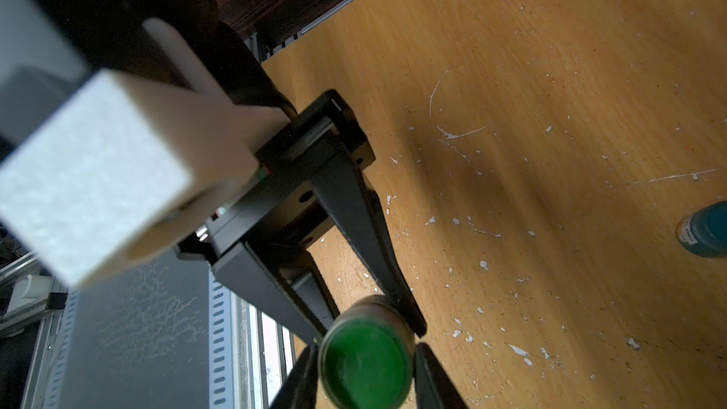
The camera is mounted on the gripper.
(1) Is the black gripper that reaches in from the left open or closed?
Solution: It is partly open, with its jaws parted around an object.
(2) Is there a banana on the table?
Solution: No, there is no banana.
(3) How far away from the fingertips is the lid near column 365, row 371 (centimetres)? Just the number.
Solution: 0.8
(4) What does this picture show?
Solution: Black robot gripper fingers are around a round object with a green end above a scratched wooden table, with a white block at the left and a teal object at the right.
